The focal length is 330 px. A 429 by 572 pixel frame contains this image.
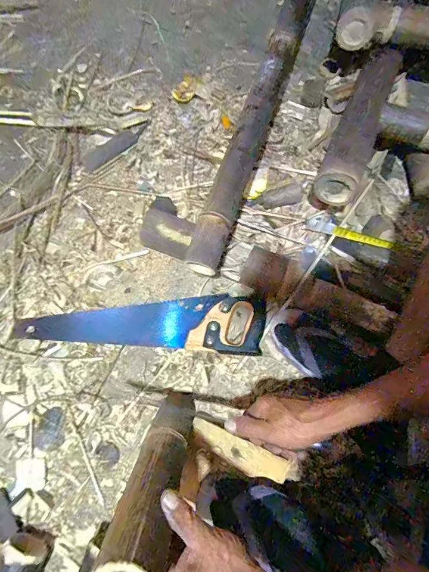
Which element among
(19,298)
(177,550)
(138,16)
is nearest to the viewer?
(177,550)

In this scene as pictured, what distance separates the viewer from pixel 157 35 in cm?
86.2

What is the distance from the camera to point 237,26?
2.892 feet

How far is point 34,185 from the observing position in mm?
730

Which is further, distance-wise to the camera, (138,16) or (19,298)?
(138,16)

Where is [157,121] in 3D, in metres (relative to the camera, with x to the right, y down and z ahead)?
(-0.135, -0.391, 0.793)

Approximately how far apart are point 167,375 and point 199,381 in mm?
60

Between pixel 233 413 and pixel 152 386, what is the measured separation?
15.0 cm

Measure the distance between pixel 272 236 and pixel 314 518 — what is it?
0.472 metres

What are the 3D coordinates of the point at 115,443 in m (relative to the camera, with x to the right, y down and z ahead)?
(-0.165, 0.263, 0.561)

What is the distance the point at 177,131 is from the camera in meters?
0.786

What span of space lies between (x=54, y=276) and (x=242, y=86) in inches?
24.53

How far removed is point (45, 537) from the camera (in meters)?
0.518

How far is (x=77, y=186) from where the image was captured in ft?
2.398

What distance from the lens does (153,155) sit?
2.495 ft

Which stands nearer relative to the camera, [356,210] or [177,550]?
[177,550]

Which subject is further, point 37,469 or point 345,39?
point 345,39

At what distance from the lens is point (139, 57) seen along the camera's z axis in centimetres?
83.9

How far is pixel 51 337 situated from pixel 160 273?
0.760 feet

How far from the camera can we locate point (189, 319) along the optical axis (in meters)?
0.623

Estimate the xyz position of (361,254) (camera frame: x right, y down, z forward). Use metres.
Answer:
(0.299, -0.065, 0.678)

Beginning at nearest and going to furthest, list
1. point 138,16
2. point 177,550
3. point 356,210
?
1. point 177,550
2. point 356,210
3. point 138,16

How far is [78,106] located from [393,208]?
0.760 meters
